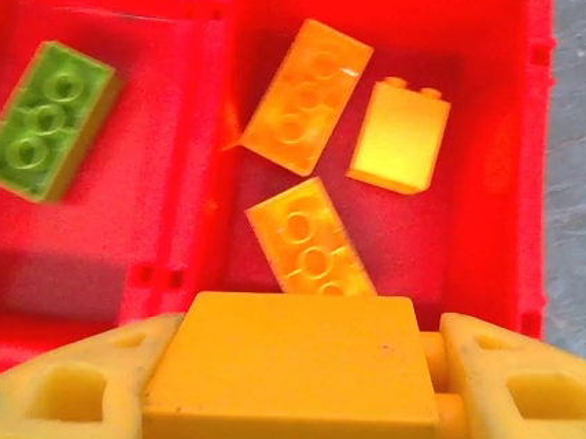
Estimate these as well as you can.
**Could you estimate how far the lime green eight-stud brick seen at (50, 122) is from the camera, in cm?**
23.1cm.

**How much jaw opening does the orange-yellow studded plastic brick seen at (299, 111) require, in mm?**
33mm.

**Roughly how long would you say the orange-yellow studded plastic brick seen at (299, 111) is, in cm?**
6.3cm.

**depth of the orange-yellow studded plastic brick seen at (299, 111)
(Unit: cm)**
23.0cm.

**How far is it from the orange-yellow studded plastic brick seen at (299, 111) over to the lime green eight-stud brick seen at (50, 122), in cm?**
10.8cm.

